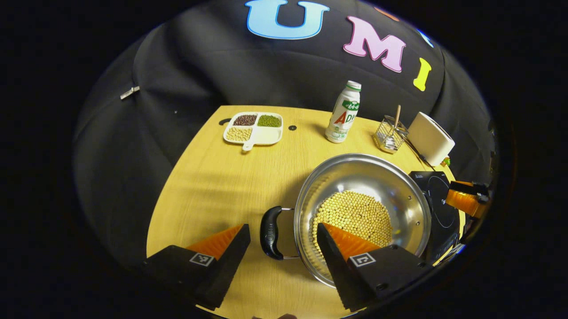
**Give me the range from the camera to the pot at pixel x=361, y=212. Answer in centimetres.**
23.9 centimetres

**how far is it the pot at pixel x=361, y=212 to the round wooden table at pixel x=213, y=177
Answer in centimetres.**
31.8 centimetres

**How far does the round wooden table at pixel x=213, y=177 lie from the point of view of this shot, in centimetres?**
27.4 centimetres

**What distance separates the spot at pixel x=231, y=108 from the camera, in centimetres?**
49.8 centimetres

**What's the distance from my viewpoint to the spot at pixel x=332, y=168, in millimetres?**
234 millimetres

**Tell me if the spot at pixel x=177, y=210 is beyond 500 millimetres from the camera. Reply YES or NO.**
NO

